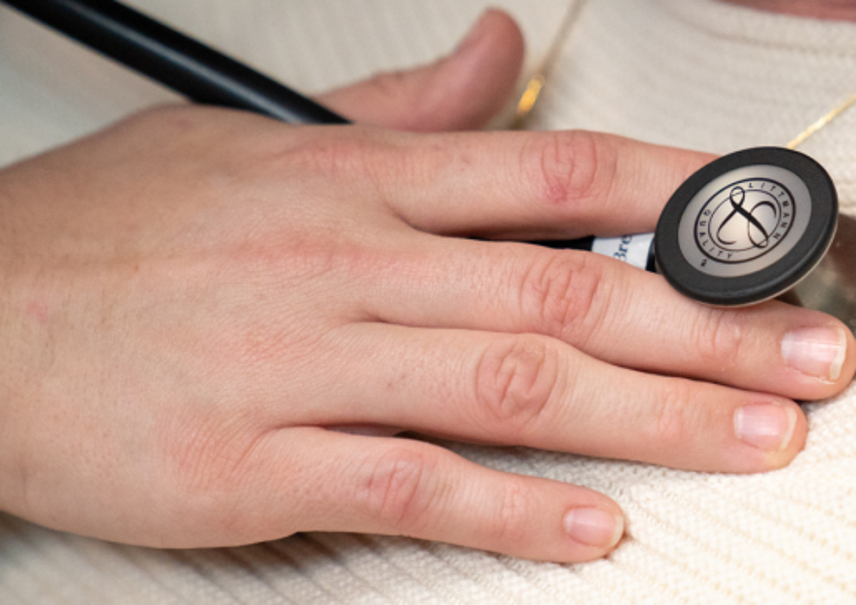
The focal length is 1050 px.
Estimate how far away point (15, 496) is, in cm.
22.2
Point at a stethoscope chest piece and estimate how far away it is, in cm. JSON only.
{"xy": [747, 226], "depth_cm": 18.8}
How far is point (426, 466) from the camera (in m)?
0.20
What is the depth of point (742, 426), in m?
0.20
